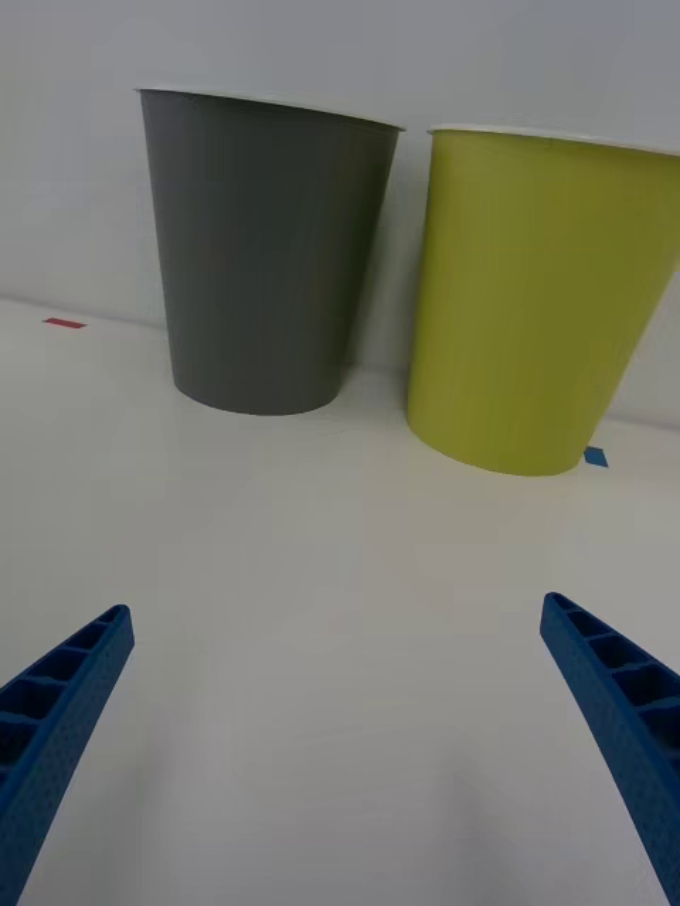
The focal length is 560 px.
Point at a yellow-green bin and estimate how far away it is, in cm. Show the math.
Location: (534, 288)
Edges: (529, 475), (561, 137)
Size in the image = √((561 - 529)² + (475 - 137)²) = 340 px
Actual size ≈ 23.3 cm
Distance = focal length · actual size / size in the image = 560 · 23.3 / 340 = 38.4 cm
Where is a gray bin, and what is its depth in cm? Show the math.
Location: (265, 244)
Edges: (217, 406), (271, 102)
Size in the image = √((271 - 217)² + (406 - 102)²) = 309 px
Actual size ≈ 22.7 cm
Distance = focal length · actual size / size in the image = 560 · 22.7 / 309 = 41.1 cm
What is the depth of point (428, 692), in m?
0.244
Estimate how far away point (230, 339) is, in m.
0.436
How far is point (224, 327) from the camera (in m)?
0.432
